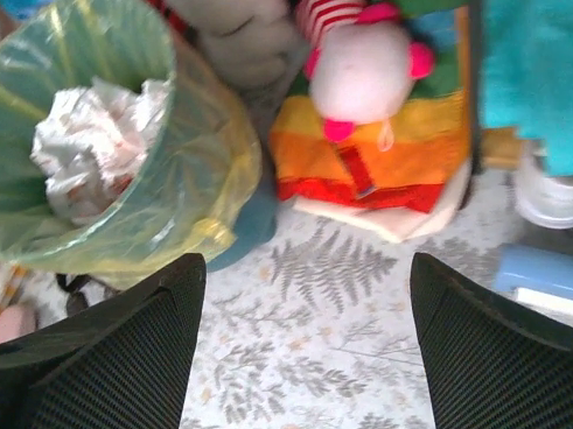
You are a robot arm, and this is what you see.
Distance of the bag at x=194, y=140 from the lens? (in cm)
35.9 centimetres
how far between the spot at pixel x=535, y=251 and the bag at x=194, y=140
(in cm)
32.4 centimetres
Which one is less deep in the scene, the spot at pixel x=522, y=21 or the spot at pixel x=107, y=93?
The spot at pixel x=522, y=21
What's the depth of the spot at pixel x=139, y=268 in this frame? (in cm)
42.2 centimetres
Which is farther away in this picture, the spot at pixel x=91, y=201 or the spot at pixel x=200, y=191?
The spot at pixel x=91, y=201
